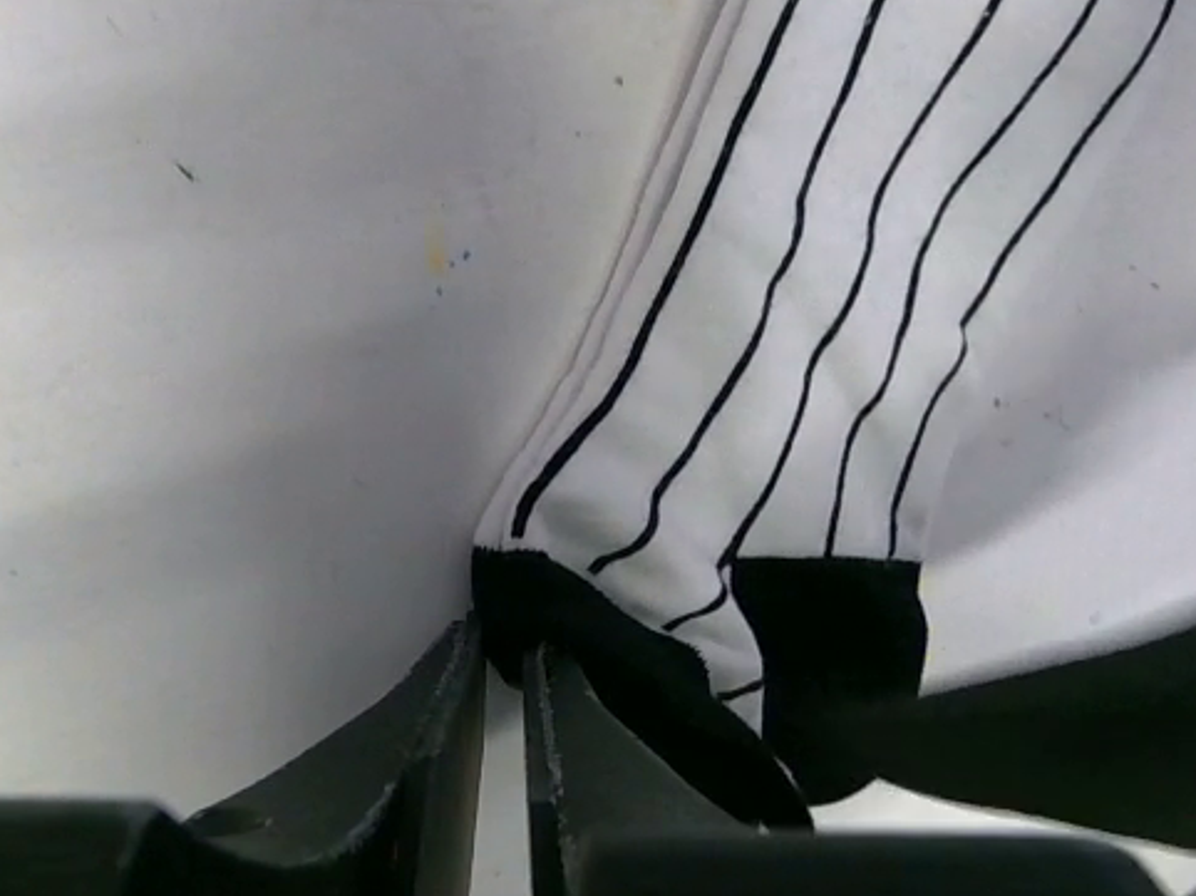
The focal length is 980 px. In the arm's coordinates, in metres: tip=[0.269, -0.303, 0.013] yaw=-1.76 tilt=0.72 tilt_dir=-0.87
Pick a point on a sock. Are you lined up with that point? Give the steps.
Sock: at (909, 100)
Going straight down, the gripper lands at: (501, 642)
Gap right in the picture ≈ 0.070 m
Gap up in the picture ≈ 0.080 m
Picture right, in the arm's axes = (cos(yaw), sin(yaw)) = (cos(-1.76), sin(-1.76)) = (-0.188, -0.982)
Picture up, in the arm's axes = (-sin(yaw), cos(yaw)) = (0.982, -0.188)
Move = gap right * picture right + gap up * picture up = 0.070 * (-0.188, -0.982) + 0.080 * (0.982, -0.188) = (0.065, -0.084) m
Goal = tip + move = (0.269, -0.303) + (0.065, -0.084) = (0.334, -0.387) m
Distance to move = sqrt(0.065^2 + (-0.084)^2) = 0.106 m
Lined up (within 0.02 m)? 0.106 >= 0.02, so no
